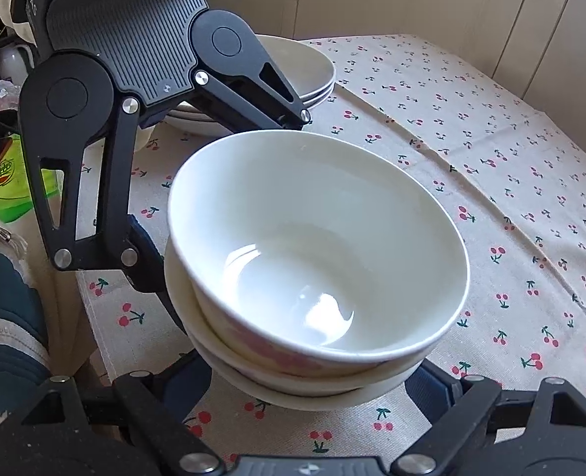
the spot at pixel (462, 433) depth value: 6.1 centimeters
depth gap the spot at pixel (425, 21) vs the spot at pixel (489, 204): 49.1 centimeters
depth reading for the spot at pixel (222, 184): 13.5 centimeters
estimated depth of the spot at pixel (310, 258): 15.5 centimeters
